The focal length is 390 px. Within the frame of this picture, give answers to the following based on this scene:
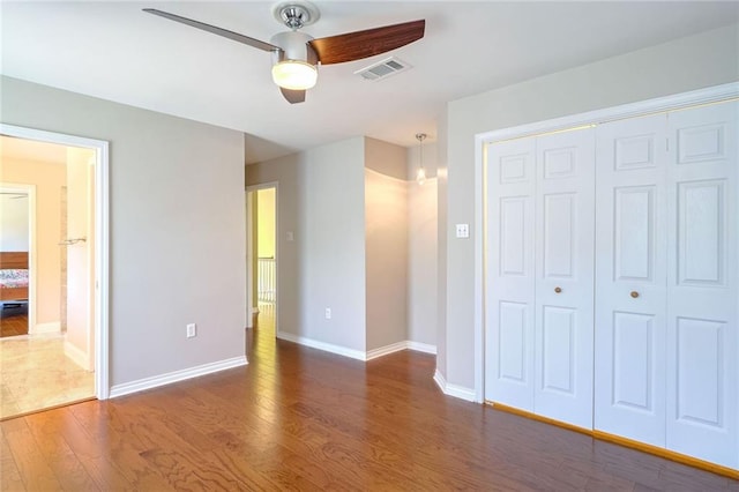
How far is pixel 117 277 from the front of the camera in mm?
3281

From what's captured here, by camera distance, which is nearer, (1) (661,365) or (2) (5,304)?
(1) (661,365)

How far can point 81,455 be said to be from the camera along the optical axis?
2.34 metres

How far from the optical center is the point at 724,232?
86.1 inches

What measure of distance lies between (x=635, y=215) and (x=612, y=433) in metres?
1.42

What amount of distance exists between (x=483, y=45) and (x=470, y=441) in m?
2.47

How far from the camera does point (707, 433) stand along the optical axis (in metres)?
2.22

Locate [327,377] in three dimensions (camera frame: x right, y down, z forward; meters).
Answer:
(-0.41, 1.27, 3.76)

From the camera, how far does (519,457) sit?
233 centimetres

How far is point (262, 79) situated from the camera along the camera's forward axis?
277 cm

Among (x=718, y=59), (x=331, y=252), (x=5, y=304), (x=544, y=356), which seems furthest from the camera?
(x=5, y=304)

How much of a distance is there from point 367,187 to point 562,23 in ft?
8.40

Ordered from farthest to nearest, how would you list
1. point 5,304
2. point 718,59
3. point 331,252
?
1. point 5,304
2. point 331,252
3. point 718,59

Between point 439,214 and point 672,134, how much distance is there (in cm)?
175

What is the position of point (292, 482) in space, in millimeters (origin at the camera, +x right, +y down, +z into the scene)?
(-412, 1268, 2090)

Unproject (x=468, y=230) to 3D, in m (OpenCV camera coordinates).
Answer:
(0.81, -0.13, 3.18)

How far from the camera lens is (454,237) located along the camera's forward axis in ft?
10.8

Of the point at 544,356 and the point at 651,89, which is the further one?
the point at 544,356

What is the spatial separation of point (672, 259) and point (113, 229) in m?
4.08

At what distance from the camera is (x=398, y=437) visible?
258cm

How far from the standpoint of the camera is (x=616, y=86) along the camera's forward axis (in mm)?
2510

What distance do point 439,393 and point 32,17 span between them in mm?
3654

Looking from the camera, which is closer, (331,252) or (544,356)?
(544,356)
